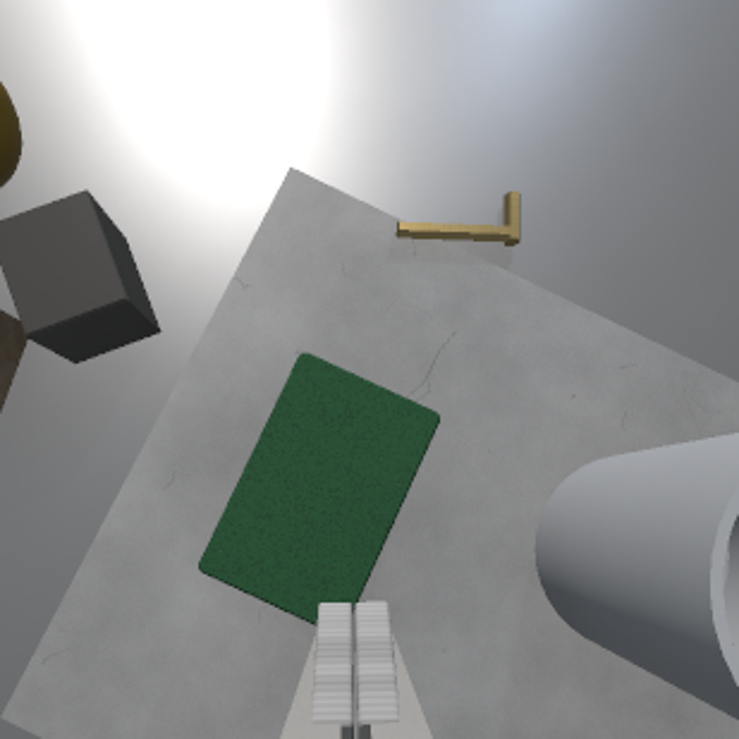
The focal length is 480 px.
From the lens, the block located at [72, 278] is about 18.1 centimeters away.
The picture puts the sponge located at [319, 491] at a depth of 15.9 centimeters.
The hex key located at [469, 230] sits 22.8 centimeters from the camera.
As for point [730, 328] and point [99, 324], the farther away is point [730, 328].
A straight line from the block located at [72, 278] to the sponge located at [319, 491] would be 11.9 centimeters long.
Point [147, 281] is at a depth of 21.9 centimeters.
